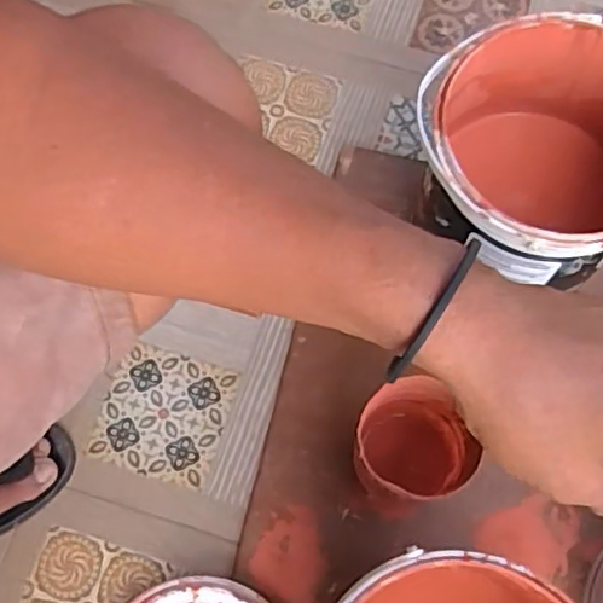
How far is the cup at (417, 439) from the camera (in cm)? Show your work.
Edge pixels: (354, 449), (482, 449)
Physical size: about 10.0 cm
Apparent size = 482 - 354 = 128 px
Focal length: about 700 px
Depth = focal length * physical size / apparent size = 700 * 10.0 / 128 = 54.7 cm
